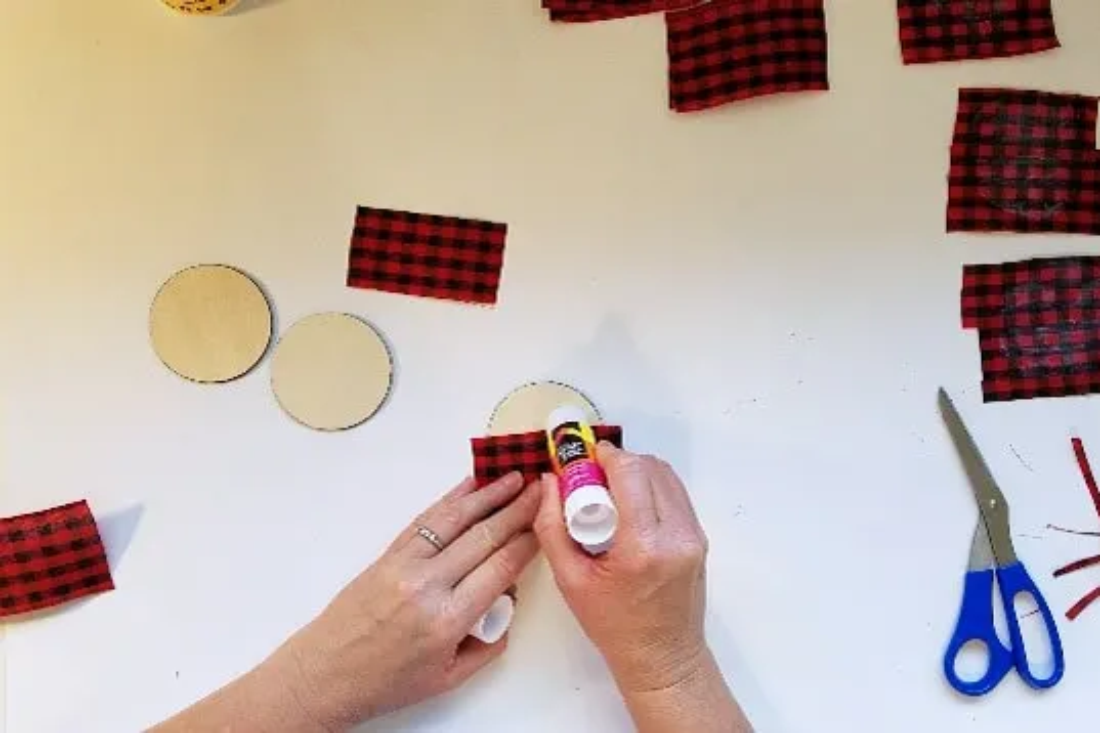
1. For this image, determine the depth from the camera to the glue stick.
approximately 1.29 m
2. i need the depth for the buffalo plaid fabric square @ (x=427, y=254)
approximately 1.41 m
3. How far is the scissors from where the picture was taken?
approximately 1.37 m
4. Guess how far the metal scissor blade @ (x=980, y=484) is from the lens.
approximately 1.38 m
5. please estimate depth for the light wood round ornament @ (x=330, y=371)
approximately 1.40 m
